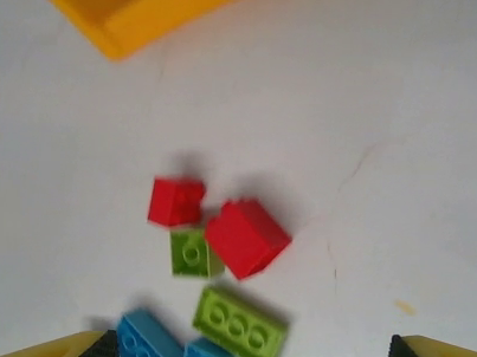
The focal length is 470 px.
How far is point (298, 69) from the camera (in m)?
0.29
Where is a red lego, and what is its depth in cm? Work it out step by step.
Location: (245, 237)
Edge pixels: (220, 257), (268, 214)
Span in pixels = √((268 - 220)² + (257 - 214)²) = 64 px
Real span ≈ 4.1 cm
Depth = focal length × real span / span in pixels = 470 × 4.1 / 64 = 30.1 cm
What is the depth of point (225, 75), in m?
0.32
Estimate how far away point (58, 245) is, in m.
0.41
